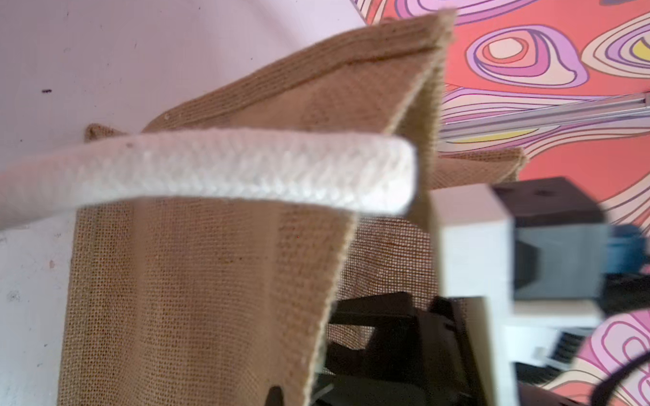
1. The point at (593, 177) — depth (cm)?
79.4 cm
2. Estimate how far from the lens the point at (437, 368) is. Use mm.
147 mm
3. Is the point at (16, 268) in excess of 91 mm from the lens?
yes
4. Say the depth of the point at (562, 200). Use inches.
4.5 in
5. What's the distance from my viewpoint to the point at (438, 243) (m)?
0.113 m
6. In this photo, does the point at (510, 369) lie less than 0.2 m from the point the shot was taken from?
yes
